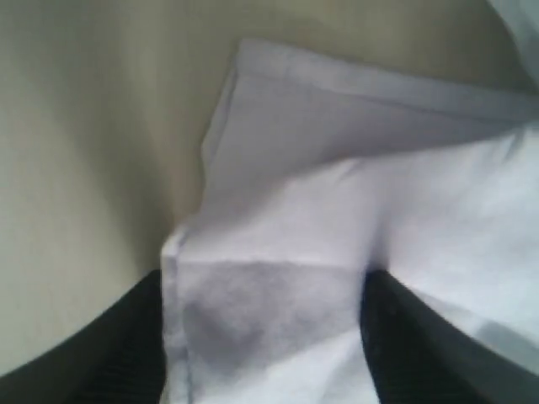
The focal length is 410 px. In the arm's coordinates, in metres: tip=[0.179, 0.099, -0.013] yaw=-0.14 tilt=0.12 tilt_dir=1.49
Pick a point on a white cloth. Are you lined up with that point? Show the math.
White cloth: pixel (263, 271)
Spot straight below the gripper: (266, 295)
Offset right in the image ≈ -0.001 m
Offset up in the image ≈ 0.008 m
Image right, in the arm's axes = (cos(yaw), sin(yaw)) = (cos(-0.14), sin(-0.14)) = (0.990, -0.140)
Image up, in the arm's axes = (-sin(yaw), cos(yaw)) = (0.140, 0.990)
Move = offset right * image right + offset up * image up = -0.001 * (0.990, -0.140) + 0.008 * (0.140, 0.990) = (0.000, 0.008) m
Target = tip + move = (0.179, 0.099) + (0.000, 0.008) = (0.179, 0.107) m
Distance to move = sqrt(0.000^2 + 0.008^2) = 0.008 m
Lined up (within 0.02 m)? 0.008 < 0.02, so yes
